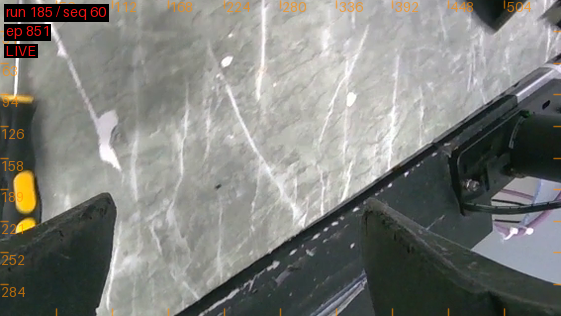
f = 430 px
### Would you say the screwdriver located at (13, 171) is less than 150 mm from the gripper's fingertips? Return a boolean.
true

